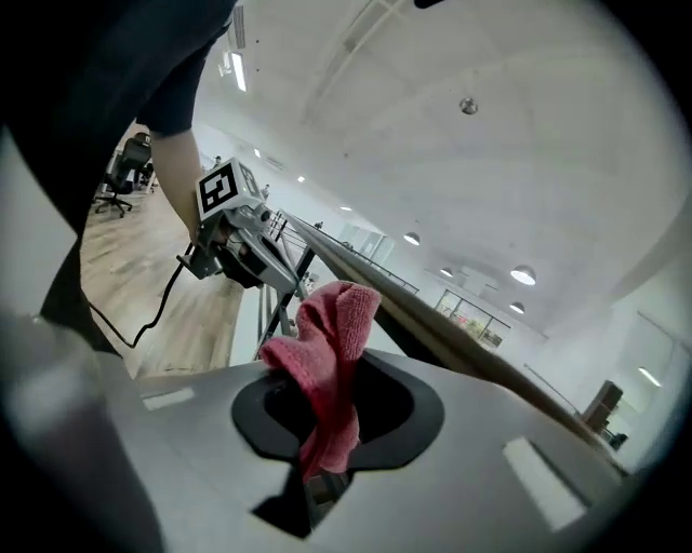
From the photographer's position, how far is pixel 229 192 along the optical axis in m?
0.15

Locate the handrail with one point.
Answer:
(434, 325)

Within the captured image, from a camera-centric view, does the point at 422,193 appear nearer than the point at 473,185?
No

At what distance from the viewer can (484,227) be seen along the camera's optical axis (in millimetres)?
3282

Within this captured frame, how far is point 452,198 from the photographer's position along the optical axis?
10.899 feet

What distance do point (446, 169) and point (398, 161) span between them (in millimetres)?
1148

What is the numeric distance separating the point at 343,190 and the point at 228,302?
4335mm

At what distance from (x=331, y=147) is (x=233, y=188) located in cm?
491.0

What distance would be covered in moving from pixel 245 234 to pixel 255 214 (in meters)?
0.03

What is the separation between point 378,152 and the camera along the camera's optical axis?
11.219 ft

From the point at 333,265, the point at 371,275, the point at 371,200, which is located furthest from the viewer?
the point at 371,200

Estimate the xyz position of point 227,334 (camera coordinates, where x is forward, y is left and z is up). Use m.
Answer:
(1.001, 0.868, -0.482)

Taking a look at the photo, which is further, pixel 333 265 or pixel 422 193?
pixel 422 193

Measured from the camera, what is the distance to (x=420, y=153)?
8.993 feet

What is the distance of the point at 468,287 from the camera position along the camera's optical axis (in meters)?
4.62

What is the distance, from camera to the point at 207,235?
0.15 metres

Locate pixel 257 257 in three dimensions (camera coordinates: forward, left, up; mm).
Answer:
(187, 108, 14)

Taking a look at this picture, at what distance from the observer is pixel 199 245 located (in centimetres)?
16.2
